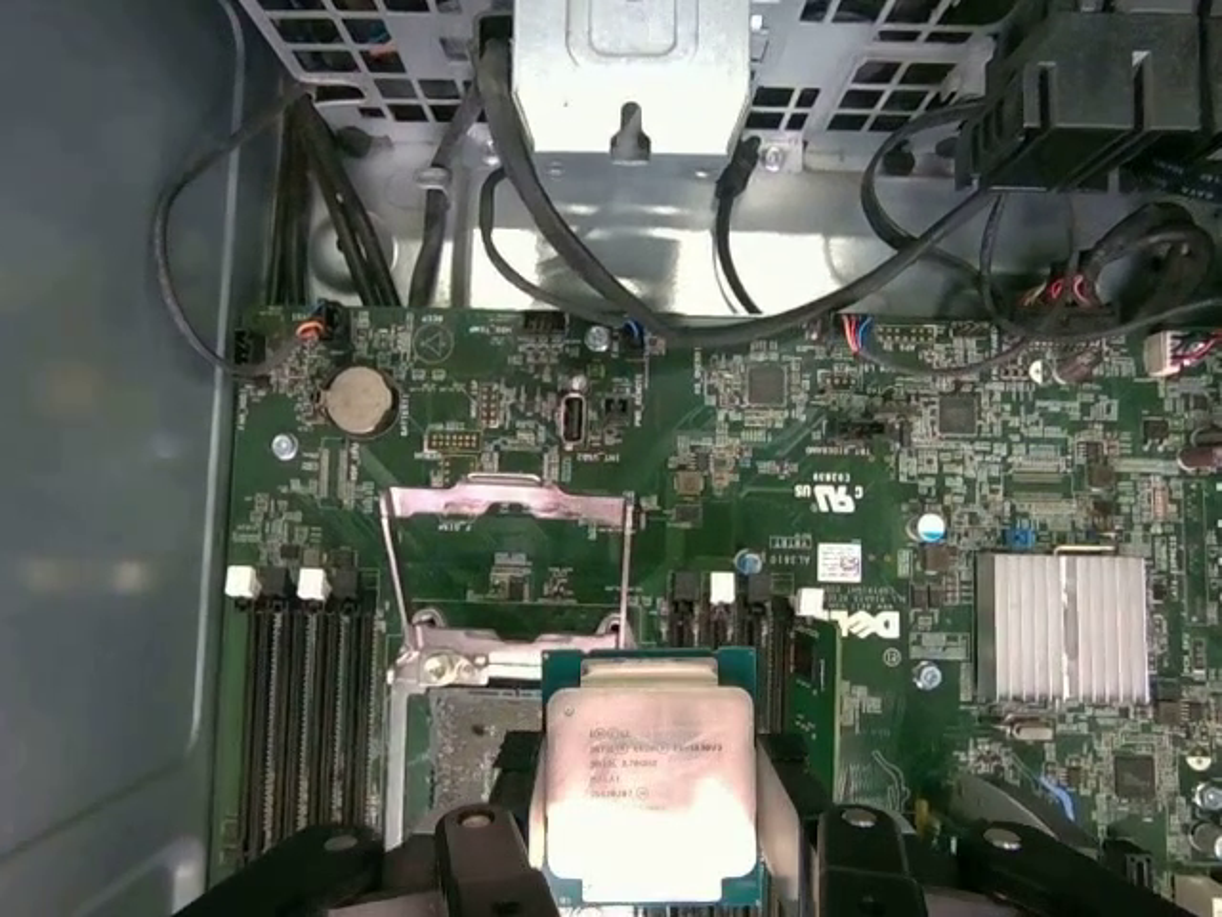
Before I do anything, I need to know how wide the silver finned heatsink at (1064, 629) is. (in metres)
0.047 m
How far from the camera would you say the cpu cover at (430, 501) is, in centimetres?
22.8 cm
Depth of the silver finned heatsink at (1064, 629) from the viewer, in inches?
8.3 in
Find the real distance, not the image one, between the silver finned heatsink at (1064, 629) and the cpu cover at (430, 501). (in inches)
7.3 in
